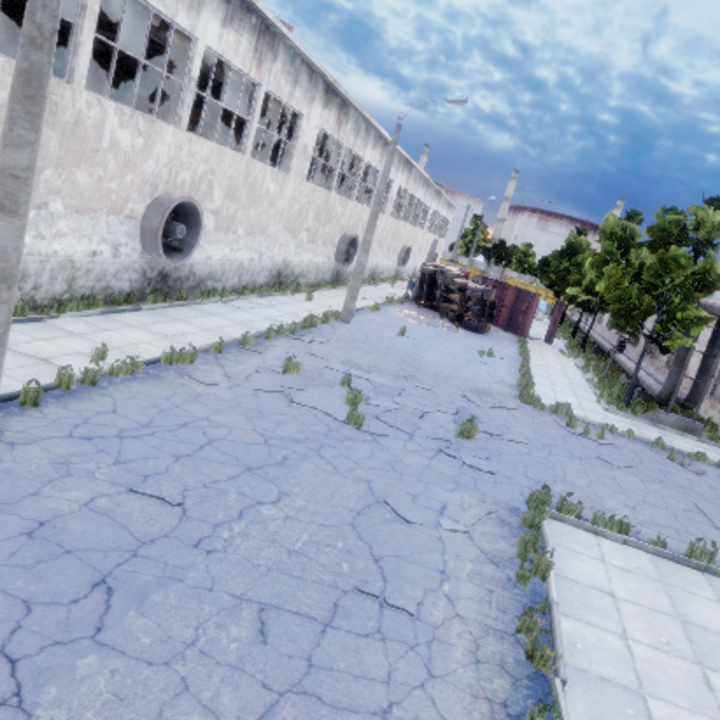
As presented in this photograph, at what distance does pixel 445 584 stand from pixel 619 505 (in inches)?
246

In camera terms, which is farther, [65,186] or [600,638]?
[65,186]

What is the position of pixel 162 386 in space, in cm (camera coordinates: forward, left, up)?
(1203, 392, -49)

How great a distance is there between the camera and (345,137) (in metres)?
29.7

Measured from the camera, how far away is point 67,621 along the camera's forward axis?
5754 millimetres

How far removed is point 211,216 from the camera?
20390mm

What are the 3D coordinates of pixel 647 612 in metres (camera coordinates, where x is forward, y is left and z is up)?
(8.09, -4.32, -3.75)

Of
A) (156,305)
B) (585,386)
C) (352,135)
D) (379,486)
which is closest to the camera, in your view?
(379,486)

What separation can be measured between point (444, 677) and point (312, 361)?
1155 cm

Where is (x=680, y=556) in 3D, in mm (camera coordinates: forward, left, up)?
(9865, -5936, -3603)

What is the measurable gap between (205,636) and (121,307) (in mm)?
12574

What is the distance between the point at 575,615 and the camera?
25.0 feet

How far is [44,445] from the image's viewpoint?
8710mm

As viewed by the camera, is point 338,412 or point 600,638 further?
point 338,412

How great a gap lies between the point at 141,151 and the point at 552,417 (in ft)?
48.0

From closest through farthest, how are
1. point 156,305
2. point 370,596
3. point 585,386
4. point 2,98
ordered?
point 370,596 → point 2,98 → point 156,305 → point 585,386

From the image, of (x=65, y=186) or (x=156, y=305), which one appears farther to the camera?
(x=156, y=305)

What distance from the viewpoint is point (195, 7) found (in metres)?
16.0

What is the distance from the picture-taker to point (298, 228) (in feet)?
91.5

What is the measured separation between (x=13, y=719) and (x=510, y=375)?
20350 millimetres

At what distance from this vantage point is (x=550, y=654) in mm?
6330

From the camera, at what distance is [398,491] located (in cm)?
1000

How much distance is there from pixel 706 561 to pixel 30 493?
10971 mm
